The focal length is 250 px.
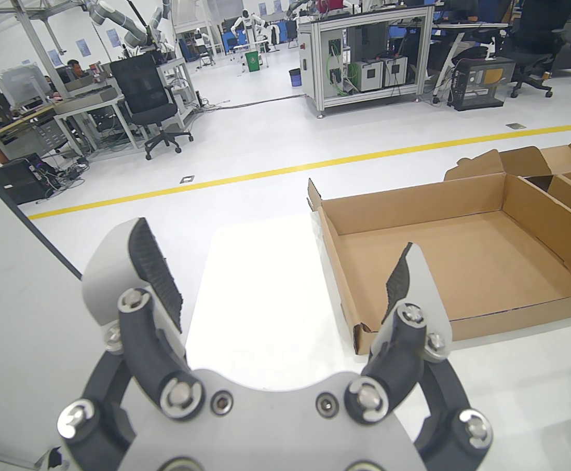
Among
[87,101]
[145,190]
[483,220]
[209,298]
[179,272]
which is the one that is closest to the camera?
[209,298]

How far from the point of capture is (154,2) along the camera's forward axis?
363.3 cm

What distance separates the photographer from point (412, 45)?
2888 mm

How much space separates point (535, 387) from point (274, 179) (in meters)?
1.97

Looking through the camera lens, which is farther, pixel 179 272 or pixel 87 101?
pixel 87 101

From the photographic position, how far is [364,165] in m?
2.04

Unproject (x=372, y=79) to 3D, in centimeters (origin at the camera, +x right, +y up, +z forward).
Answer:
(101.9, 181.9, 283.8)

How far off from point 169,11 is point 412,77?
370.4 centimetres

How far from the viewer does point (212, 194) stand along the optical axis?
6.628 feet

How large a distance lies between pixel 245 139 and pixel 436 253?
9.147ft

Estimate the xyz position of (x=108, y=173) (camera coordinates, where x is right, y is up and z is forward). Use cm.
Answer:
(-206.0, 72.1, 271.9)

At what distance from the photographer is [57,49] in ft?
10.65

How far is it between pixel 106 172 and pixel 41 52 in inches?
81.18

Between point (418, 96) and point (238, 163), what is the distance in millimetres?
2419

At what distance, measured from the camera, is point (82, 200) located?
2.30 meters

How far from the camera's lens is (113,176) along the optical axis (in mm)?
2634

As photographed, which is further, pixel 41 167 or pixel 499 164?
pixel 41 167

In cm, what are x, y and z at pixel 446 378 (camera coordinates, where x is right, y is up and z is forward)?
(4.9, -4.4, 7.6)

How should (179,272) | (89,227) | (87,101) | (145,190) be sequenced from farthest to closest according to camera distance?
1. (87,101)
2. (145,190)
3. (89,227)
4. (179,272)

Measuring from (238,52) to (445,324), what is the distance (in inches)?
313.07

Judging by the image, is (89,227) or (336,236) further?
(89,227)

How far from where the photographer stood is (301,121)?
9.631 ft

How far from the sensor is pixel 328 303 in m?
0.35
